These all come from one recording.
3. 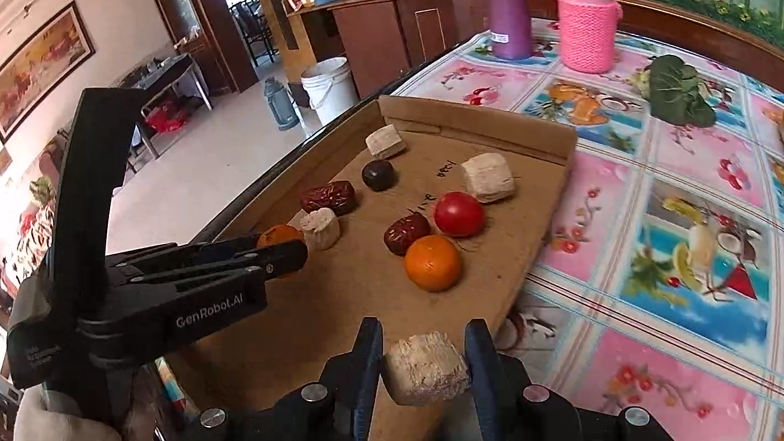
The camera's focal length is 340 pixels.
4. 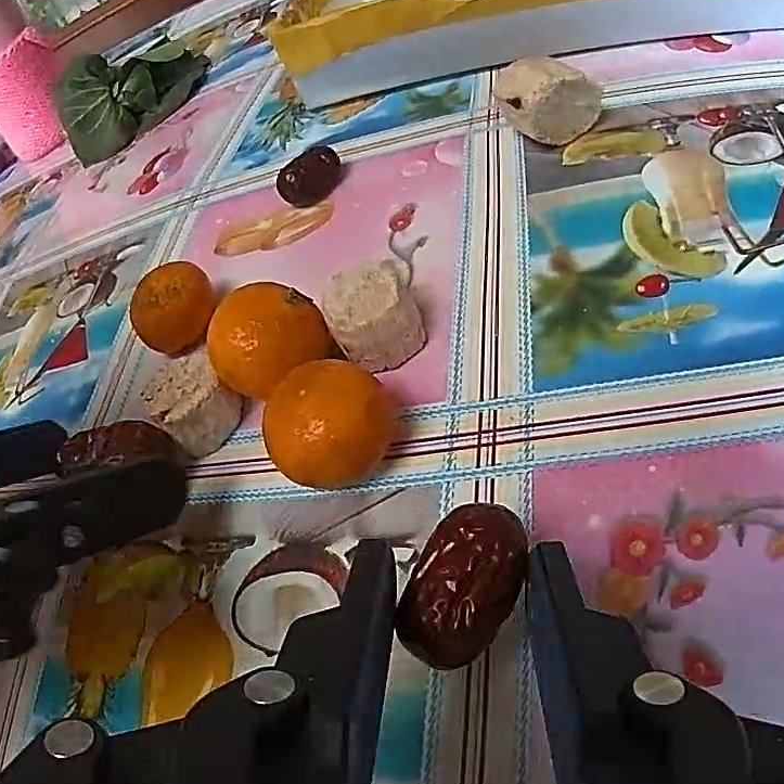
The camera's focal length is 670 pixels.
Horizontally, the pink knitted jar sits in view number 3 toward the right.
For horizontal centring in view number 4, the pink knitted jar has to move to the right.
